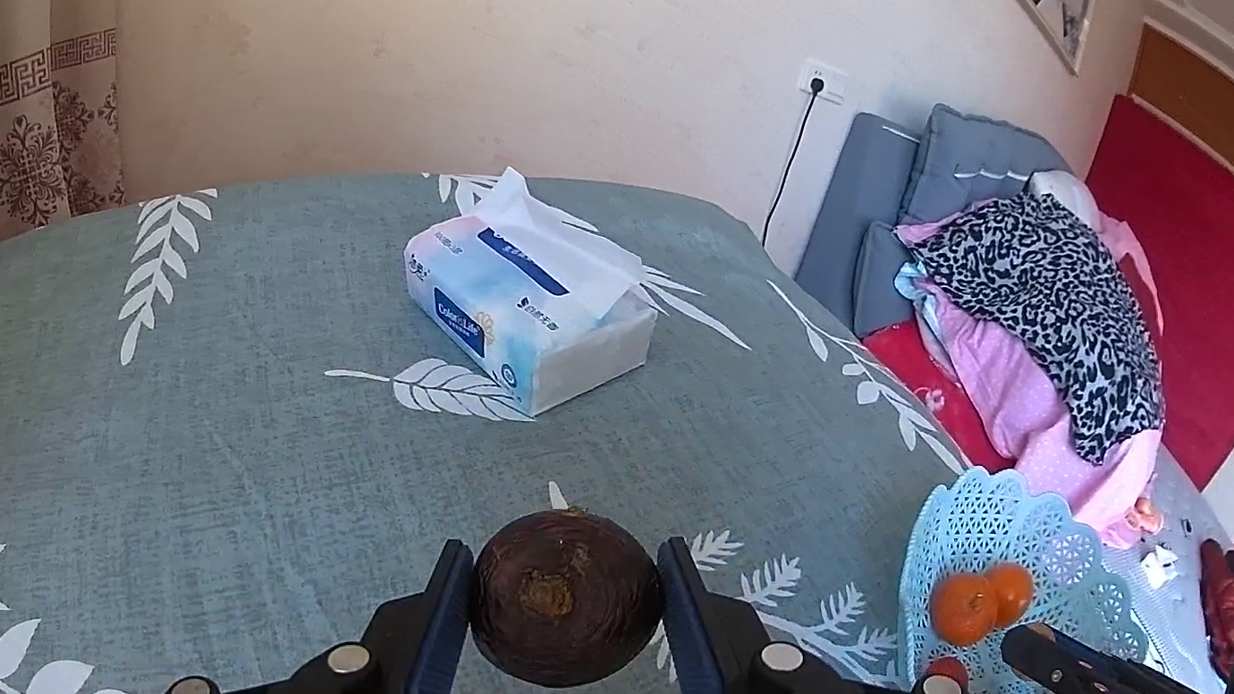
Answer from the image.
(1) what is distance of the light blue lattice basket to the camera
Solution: approximately 248 millimeters
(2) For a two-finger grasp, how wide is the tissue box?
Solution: approximately 78 millimeters
